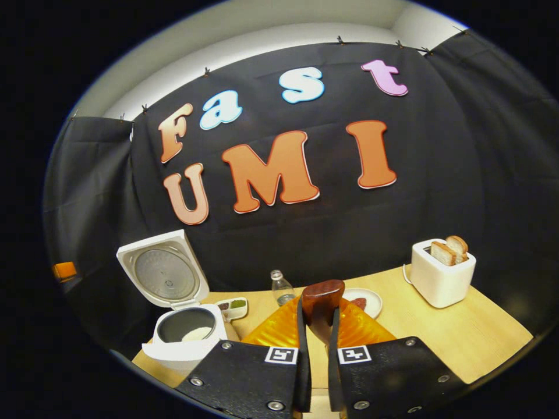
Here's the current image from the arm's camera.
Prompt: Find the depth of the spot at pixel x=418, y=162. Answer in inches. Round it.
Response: 23in

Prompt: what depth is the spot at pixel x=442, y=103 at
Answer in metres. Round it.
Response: 0.48m

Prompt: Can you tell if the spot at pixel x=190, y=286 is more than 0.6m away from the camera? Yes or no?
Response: no

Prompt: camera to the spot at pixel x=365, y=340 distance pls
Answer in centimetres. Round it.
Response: 6cm

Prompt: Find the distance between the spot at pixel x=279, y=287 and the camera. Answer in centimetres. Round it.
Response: 46cm

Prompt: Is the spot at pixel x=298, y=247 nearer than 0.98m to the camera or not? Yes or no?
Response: yes

